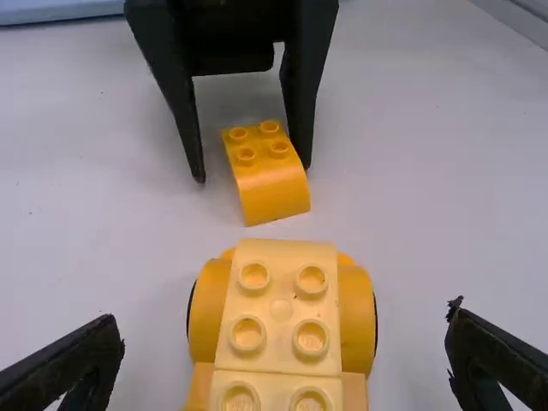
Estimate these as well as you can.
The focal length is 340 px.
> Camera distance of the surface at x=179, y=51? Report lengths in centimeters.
14.7 cm
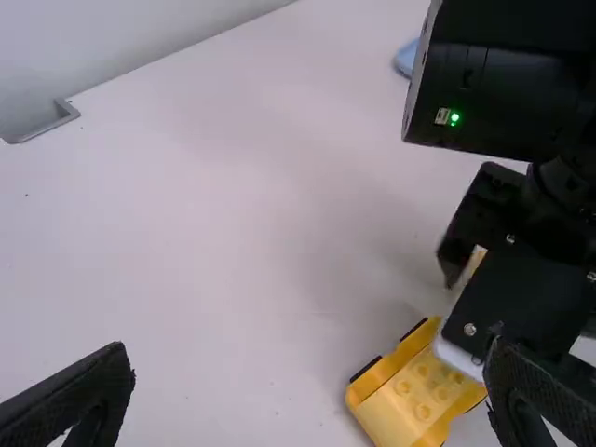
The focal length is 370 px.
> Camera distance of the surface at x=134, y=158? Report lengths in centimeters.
33.0 cm
